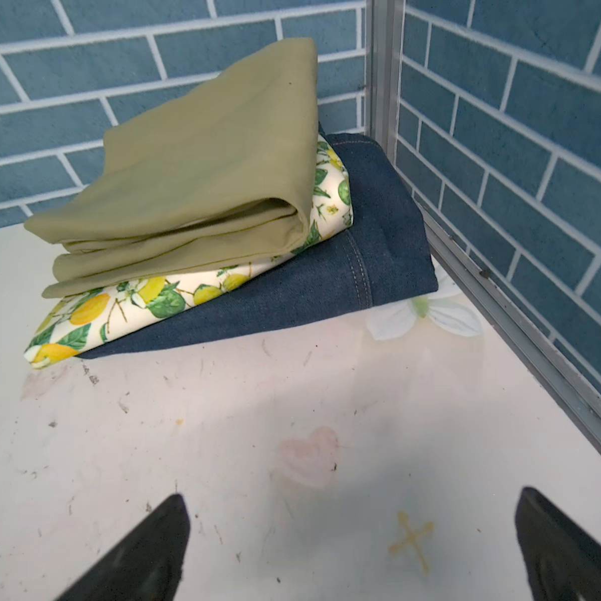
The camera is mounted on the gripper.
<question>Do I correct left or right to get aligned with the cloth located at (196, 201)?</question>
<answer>left</answer>
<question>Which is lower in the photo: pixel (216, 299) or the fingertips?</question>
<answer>the fingertips</answer>
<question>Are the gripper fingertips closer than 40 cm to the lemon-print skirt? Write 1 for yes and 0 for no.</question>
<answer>1</answer>
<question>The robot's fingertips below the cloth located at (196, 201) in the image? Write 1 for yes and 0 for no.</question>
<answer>1</answer>
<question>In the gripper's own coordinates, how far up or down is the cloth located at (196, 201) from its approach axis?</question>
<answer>up: 5 cm</answer>
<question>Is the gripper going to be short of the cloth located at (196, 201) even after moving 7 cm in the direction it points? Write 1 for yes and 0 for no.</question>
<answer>1</answer>
